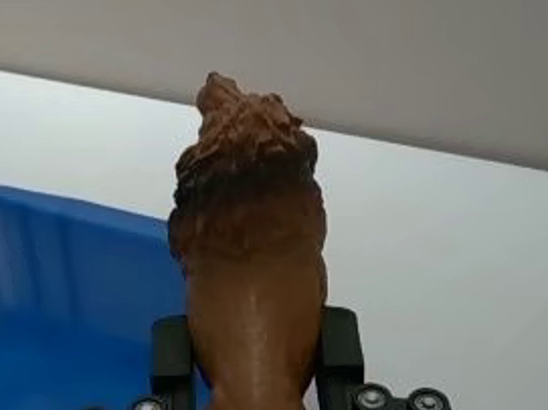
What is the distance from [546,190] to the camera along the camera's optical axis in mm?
519

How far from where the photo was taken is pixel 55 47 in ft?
2.157

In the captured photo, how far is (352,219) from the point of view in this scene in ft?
1.622

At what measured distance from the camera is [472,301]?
1.417 ft

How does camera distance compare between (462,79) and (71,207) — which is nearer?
(71,207)

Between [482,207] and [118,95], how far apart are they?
0.305m

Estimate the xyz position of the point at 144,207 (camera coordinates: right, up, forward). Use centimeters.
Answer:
(-8.3, -0.1, 50.6)

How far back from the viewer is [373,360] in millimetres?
397

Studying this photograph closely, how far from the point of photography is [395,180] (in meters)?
0.532

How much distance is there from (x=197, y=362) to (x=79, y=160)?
41.3 centimetres

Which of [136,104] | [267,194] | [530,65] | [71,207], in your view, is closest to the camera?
[267,194]

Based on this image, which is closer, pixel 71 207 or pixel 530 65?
pixel 71 207

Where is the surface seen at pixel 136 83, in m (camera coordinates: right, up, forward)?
(-0.113, 0.100, 0.644)

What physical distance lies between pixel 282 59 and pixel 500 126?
16.2 cm

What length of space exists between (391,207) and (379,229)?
0.025m

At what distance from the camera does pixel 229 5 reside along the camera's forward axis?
57.5 cm

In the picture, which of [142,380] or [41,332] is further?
[41,332]

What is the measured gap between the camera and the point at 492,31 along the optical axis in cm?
51.6

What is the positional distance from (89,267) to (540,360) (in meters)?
0.221

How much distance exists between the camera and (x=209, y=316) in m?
0.162

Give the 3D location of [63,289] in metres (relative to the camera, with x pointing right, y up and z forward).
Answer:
(-0.105, -0.042, 0.398)

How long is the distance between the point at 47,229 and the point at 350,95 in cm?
27.3

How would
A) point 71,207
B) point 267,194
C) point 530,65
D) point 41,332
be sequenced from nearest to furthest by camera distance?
1. point 267,194
2. point 71,207
3. point 41,332
4. point 530,65
